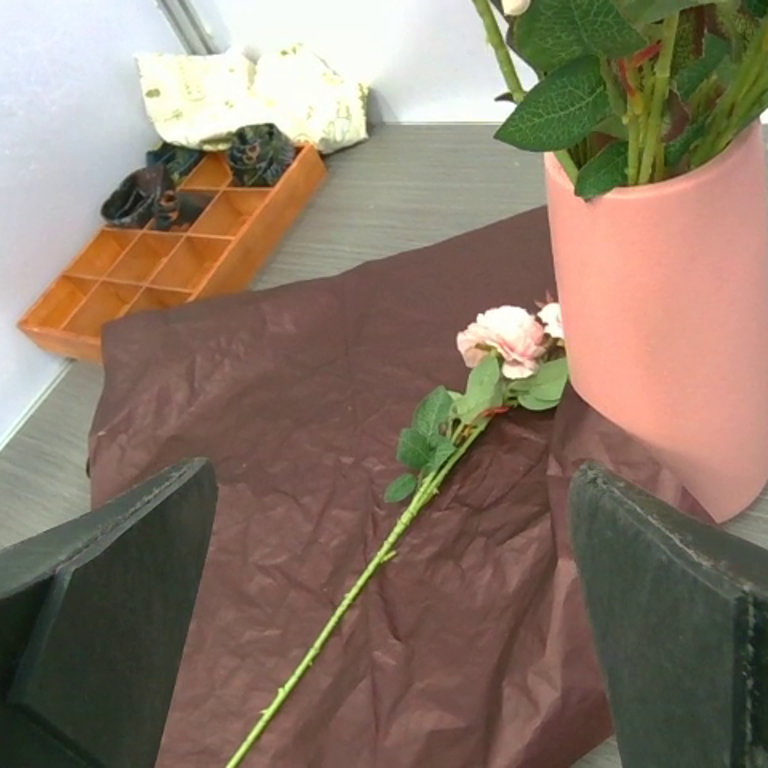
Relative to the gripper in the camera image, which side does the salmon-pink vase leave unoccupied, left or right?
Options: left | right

left

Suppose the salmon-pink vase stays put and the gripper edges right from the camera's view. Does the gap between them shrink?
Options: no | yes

yes

